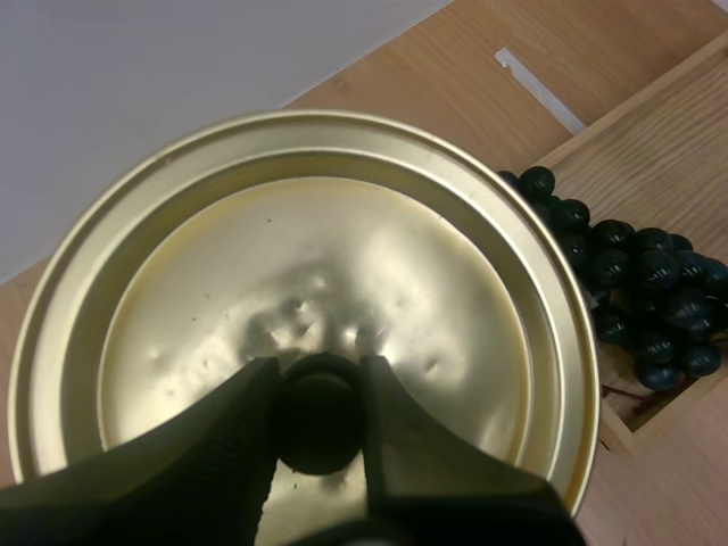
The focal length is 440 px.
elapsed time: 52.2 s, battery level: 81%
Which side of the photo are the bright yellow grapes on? The right, but they're dark green, not yellow.
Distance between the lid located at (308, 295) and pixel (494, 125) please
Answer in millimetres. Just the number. 227
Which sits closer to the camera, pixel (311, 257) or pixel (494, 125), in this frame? pixel (311, 257)
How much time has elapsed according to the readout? The elapsed time is 52.2 s.
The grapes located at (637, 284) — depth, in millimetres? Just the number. 227
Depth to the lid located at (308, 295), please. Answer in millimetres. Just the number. 149
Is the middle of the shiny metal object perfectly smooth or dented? The middle of the metal object is dented.
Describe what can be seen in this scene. A dark gripper reaches over a large, round, gold-coloured metal object that looks like a lid or dish. To the right, a bunch of dark green grapes rests by a wooden tray or box. Below them is a light wooden surface, with a plain grey area at the upper left.
